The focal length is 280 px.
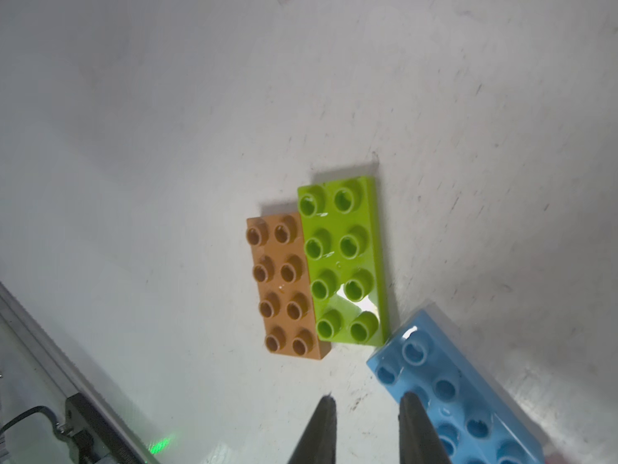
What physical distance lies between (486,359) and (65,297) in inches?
12.98

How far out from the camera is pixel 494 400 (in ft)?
0.293

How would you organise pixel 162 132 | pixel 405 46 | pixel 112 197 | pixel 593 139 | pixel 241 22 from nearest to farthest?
1. pixel 593 139
2. pixel 405 46
3. pixel 241 22
4. pixel 162 132
5. pixel 112 197

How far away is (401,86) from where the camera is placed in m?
0.094

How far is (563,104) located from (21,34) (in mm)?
338

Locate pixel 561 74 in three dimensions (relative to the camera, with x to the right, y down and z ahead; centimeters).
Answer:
(6.9, -4.0, 7.0)

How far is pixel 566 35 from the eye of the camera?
2.71 inches

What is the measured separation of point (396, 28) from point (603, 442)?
5.48 inches

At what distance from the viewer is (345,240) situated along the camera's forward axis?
0.355 ft

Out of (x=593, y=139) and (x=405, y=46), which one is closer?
(x=593, y=139)

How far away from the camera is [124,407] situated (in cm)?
25.3

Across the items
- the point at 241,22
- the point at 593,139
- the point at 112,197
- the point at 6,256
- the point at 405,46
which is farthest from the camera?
the point at 6,256

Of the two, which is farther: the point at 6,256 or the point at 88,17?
the point at 6,256

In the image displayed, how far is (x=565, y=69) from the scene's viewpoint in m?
0.070

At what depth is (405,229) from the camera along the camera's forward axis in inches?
3.89

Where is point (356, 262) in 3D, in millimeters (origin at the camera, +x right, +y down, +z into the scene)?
(19, 11, 108)

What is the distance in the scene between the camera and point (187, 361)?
0.634 feet

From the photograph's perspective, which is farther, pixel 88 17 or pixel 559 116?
pixel 88 17

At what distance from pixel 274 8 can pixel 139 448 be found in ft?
1.052

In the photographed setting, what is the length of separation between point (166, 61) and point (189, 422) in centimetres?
21.4

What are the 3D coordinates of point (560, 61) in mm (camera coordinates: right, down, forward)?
(68, -43, 70)

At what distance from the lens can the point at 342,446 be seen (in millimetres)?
133

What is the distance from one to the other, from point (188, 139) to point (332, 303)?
0.356 ft
